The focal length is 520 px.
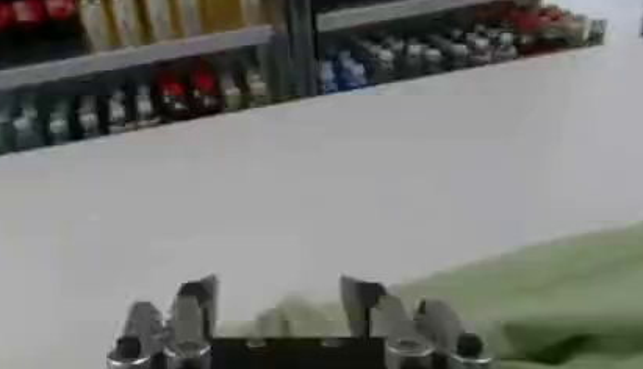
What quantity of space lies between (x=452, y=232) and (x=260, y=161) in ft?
0.595

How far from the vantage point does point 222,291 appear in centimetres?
31.4

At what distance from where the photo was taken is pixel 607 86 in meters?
0.567

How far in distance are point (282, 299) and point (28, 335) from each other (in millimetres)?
150

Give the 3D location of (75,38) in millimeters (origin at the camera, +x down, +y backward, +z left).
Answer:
(-340, -1122, 570)

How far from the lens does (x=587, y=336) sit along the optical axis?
277 mm

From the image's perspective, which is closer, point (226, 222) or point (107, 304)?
point (107, 304)

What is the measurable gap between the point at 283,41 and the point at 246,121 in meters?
0.713

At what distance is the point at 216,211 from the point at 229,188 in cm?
3.5

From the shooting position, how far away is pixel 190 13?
3.806 feet

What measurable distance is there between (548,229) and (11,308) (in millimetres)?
348

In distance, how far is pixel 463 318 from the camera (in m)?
0.287

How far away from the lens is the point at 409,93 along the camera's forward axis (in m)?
0.582

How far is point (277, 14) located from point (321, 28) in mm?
143

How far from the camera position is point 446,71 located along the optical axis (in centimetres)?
146.5

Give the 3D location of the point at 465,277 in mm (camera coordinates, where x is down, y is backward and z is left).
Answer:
(54, -317, -82)

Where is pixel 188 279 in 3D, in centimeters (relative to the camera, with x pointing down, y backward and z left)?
(6.1, -32.5, 8.6)

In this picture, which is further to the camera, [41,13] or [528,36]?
[528,36]

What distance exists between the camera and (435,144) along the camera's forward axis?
475 millimetres

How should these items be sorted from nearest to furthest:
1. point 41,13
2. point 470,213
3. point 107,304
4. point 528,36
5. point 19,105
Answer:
point 107,304, point 470,213, point 41,13, point 19,105, point 528,36

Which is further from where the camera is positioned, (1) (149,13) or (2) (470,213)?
(1) (149,13)

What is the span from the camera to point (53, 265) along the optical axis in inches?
13.42

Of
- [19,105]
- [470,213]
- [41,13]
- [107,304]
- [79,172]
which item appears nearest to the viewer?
[107,304]
